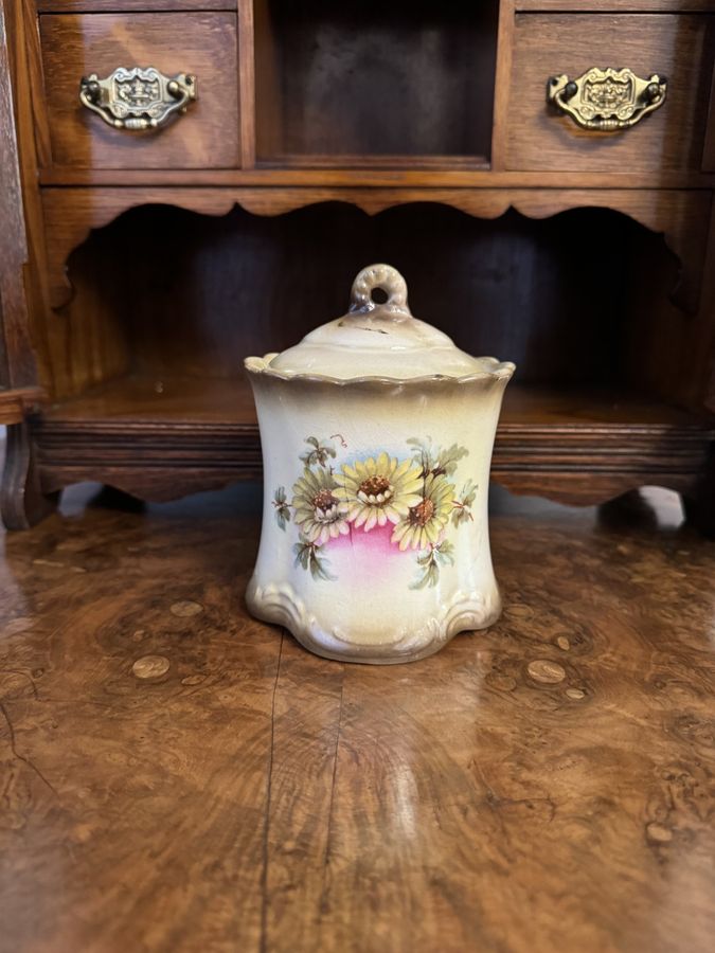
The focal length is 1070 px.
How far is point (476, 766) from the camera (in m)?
0.409
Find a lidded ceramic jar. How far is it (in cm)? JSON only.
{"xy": [375, 481], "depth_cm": 47.3}
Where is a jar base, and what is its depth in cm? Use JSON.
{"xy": [371, 654], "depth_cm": 48.4}
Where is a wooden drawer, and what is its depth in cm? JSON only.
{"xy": [143, 49], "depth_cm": 60.2}
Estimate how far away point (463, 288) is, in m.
0.829
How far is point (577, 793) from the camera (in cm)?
39.5
